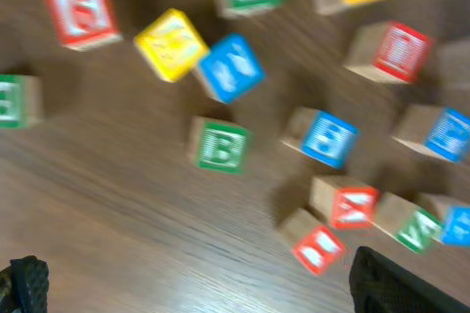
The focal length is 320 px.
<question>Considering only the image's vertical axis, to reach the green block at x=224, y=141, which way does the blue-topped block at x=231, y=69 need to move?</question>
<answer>down</answer>
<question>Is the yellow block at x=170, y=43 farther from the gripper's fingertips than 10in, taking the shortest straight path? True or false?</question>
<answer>false</answer>
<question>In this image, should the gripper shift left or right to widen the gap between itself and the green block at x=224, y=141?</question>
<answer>left</answer>
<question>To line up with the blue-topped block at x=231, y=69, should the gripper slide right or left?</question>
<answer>right</answer>
